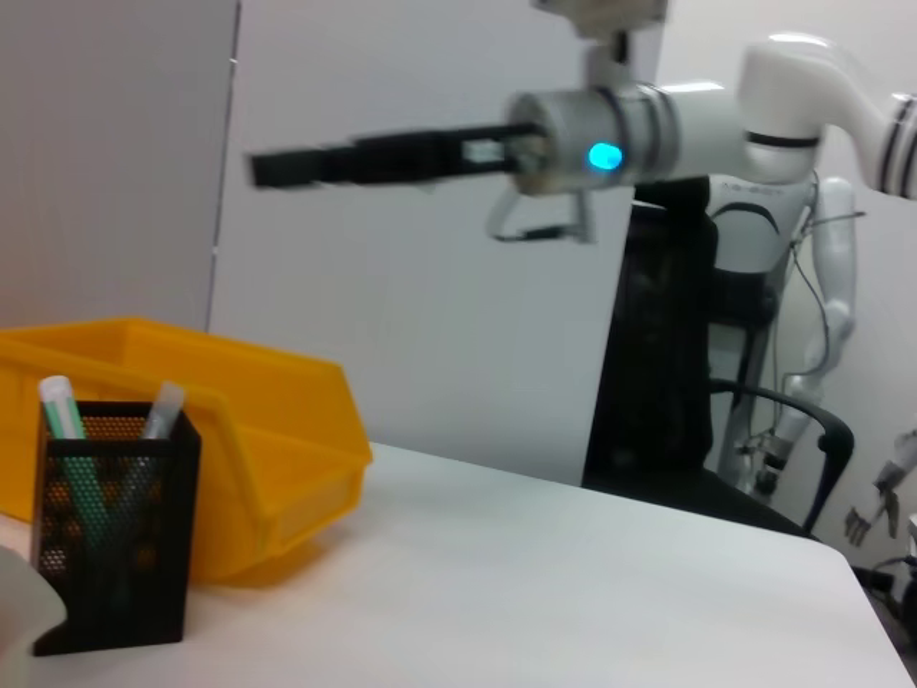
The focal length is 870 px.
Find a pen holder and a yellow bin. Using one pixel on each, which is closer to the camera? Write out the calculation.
Pen holder: at (112, 523), depth ≈ 42.6 cm
Yellow bin: at (284, 455), depth ≈ 61.9 cm
Comparison: 42.6 < 61.9
Answer: pen holder
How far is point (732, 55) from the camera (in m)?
2.489
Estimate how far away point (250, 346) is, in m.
0.630
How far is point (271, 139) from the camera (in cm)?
85.6
